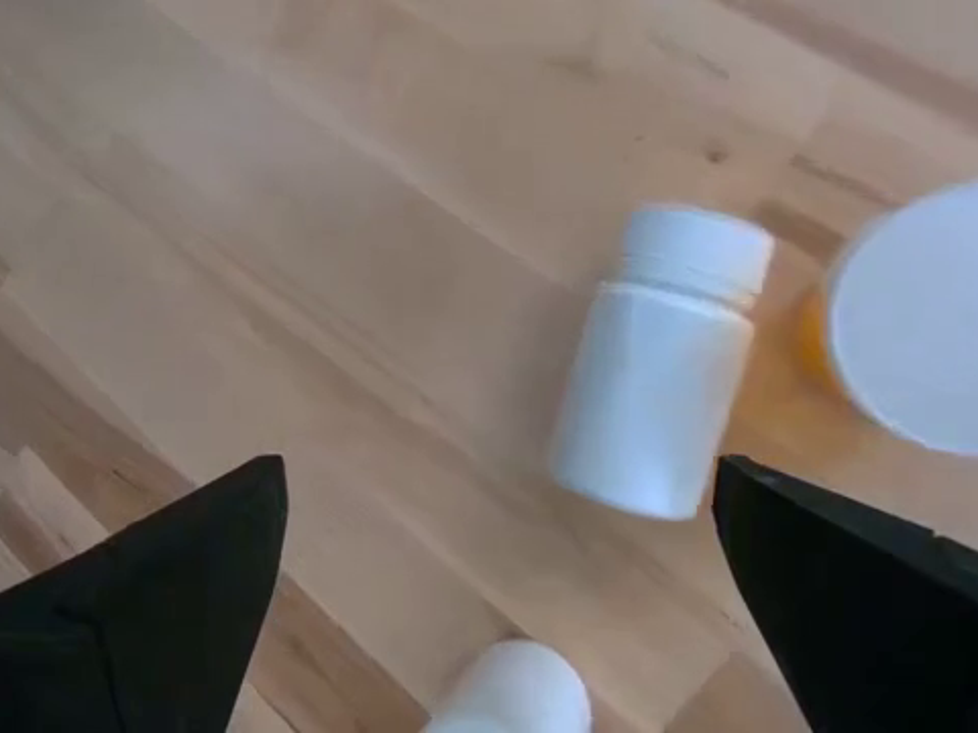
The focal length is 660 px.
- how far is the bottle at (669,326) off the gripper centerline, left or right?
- Right 3.9 centimetres
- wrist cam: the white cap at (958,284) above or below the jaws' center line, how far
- Up 3.1 centimetres
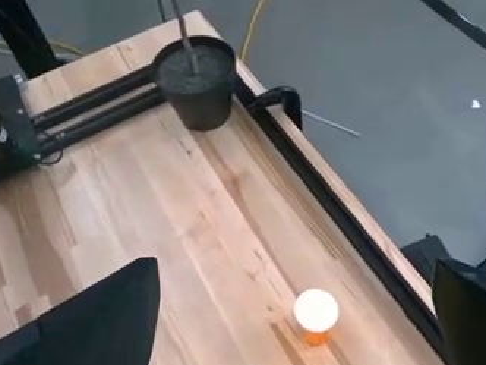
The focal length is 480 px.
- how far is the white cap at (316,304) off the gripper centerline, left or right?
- Right 4.8 centimetres
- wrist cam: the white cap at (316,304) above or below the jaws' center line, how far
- Down 22.5 centimetres
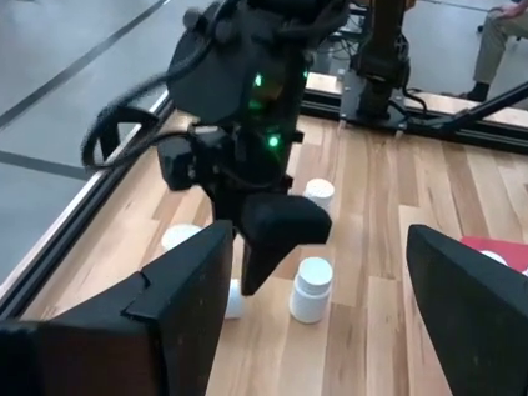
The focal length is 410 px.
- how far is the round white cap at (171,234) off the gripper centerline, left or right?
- Left 14.0 centimetres
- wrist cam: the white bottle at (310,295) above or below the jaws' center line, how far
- Down 20.4 centimetres
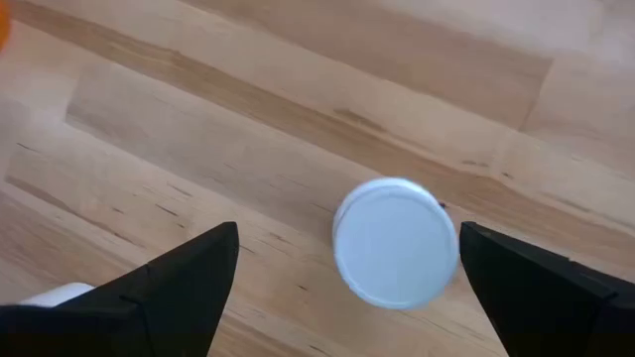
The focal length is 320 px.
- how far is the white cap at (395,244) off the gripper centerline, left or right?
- Right 1.0 centimetres
